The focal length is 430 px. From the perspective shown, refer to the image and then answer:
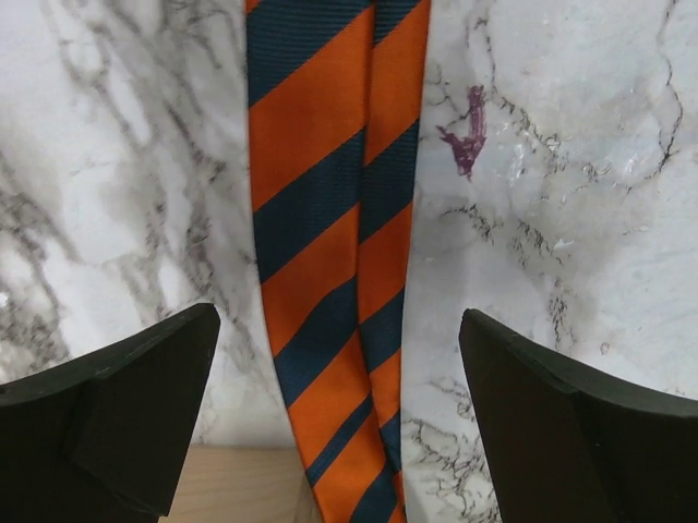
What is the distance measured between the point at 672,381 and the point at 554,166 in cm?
10.9

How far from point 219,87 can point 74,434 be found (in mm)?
104

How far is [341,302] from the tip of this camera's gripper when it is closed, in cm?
1.2

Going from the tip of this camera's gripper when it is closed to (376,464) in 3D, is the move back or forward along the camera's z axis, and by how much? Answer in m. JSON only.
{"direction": "forward", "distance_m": 0.041}

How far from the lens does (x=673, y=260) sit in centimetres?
14.8

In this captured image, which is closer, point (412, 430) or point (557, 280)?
point (557, 280)

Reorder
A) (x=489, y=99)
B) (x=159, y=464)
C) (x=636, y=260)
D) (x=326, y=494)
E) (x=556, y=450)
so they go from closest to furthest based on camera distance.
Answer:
(x=556, y=450) → (x=159, y=464) → (x=489, y=99) → (x=636, y=260) → (x=326, y=494)

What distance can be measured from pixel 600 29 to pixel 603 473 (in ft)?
0.378

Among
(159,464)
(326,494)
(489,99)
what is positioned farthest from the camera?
(326,494)

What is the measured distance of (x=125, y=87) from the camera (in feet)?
0.442

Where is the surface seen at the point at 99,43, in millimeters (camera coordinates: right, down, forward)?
(-77, -68, 129)

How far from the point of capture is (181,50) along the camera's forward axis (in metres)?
0.128

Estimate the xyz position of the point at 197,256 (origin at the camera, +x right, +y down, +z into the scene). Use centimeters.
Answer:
(-5.9, -0.4, 16.2)

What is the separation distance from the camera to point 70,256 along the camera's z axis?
0.167 m

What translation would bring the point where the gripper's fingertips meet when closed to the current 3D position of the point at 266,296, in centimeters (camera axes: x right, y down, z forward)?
(-2.6, -0.7, 1.3)

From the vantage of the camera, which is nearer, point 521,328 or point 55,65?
point 55,65

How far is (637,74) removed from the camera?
0.122 meters

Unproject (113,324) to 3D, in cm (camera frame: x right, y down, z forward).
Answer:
(-10.2, 2.5, 18.1)

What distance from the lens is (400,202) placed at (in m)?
0.144

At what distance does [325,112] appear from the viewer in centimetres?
12.9

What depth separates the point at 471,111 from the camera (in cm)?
13.0

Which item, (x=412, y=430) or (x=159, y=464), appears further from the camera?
(x=412, y=430)

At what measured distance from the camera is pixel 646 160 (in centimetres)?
13.3

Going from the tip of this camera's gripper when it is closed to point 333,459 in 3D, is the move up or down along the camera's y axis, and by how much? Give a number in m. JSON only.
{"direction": "down", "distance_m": 0.065}

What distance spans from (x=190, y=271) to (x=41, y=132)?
0.222 feet

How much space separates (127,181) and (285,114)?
64mm

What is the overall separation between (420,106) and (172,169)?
0.086 m
